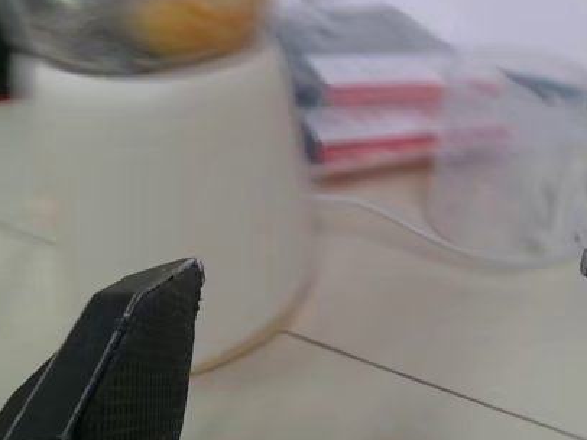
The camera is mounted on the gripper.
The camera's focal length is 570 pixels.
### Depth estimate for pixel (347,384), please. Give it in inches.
Roughly 11.0 in.

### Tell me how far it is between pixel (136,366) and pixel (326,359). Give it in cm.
Somewhere around 23.0 cm.

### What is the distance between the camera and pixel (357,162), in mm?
It's roughly 410 mm from the lens.

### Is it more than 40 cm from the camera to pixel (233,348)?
Nope.

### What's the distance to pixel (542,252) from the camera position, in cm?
Approximately 35.3 cm.

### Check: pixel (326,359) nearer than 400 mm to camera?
Yep.

